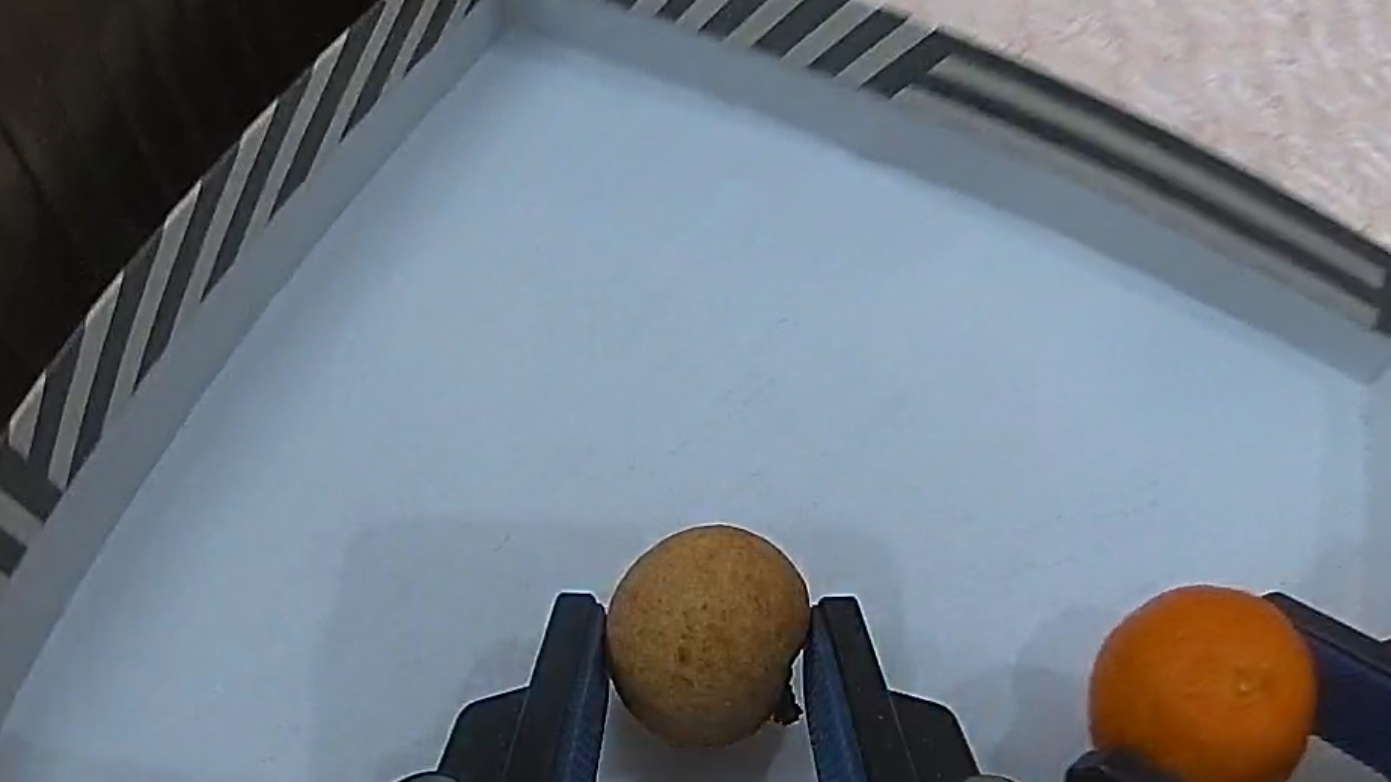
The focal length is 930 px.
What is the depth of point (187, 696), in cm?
12.8
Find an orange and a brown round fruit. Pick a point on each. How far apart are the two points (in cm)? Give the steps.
Orange: pixel (1203, 684), depth: about 9.5 cm
Brown round fruit: pixel (709, 617), depth: about 10.8 cm
Difference in the image plane: about 5.9 cm
Depth difference = 10.8 - 9.5 = 1.3 cm
Total distance = sqrt(difference in the image plane^2 + depth difference^2) = sqrt(5.9^2 + 1.3^2) = 6.0 cm
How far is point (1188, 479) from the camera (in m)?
0.16
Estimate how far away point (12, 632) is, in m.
0.12
